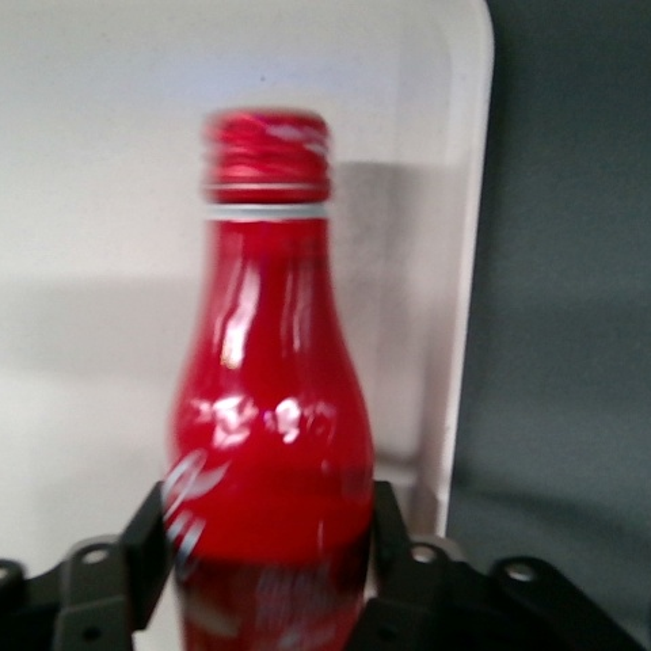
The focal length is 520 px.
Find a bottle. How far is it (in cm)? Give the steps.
Pixel: (267, 487)
Opposite edges: (183, 380), (356, 380)
Size in pixels = 356 − 183 = 173 px
Real size ≈ 3.8 cm
Distance = focal length × real size ÷ size in pixels = 520 × 3.8 ÷ 173 = 11.4 cm
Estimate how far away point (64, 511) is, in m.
0.190
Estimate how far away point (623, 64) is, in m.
0.145
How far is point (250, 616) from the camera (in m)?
0.111
